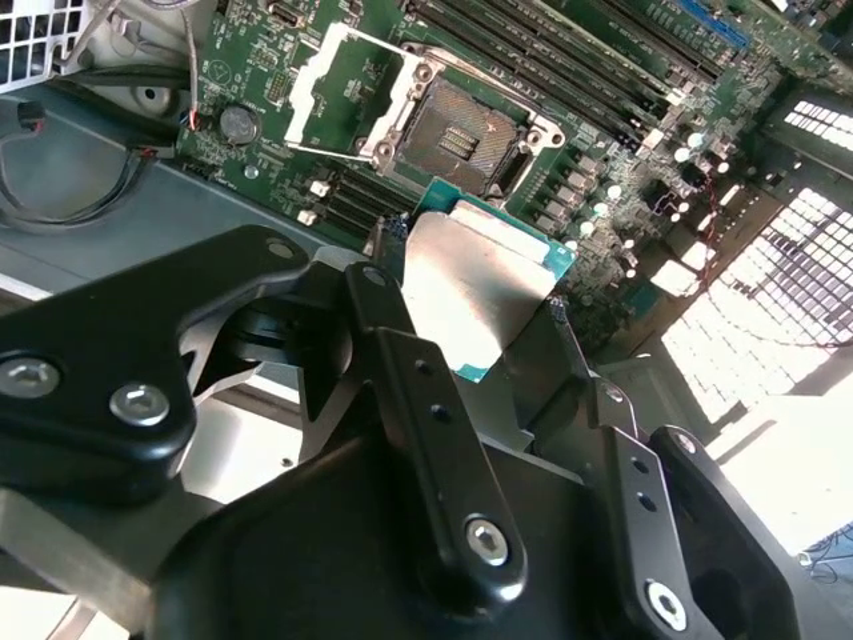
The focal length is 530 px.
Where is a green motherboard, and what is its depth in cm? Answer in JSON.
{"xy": [567, 112], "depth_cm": 28.8}
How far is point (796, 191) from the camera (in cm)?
27.5
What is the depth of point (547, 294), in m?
0.151
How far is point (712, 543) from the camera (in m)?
0.095
